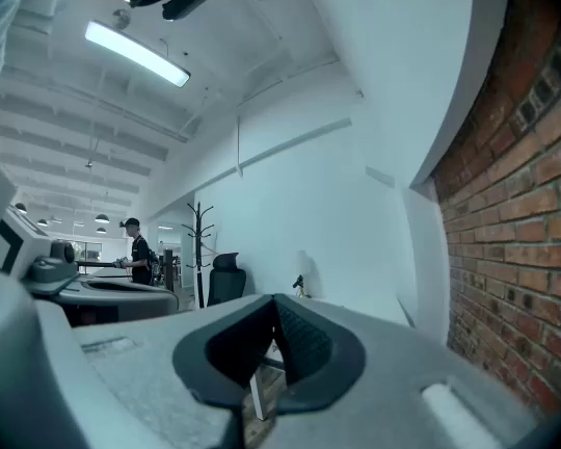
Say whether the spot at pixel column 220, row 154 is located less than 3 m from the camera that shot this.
yes
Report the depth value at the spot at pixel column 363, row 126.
approx. 1.00 m
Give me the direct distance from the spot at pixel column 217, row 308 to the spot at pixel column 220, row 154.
approx. 2.41 m
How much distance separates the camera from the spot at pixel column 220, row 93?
approx. 1.78 m
